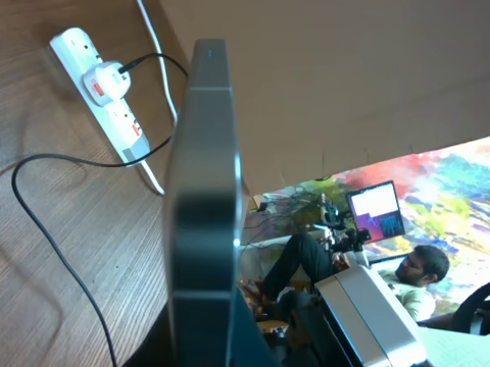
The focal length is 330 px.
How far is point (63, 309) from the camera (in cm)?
35.9
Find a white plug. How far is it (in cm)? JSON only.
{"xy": [107, 83], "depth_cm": 43.3}
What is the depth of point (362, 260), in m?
1.964
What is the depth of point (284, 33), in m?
0.745
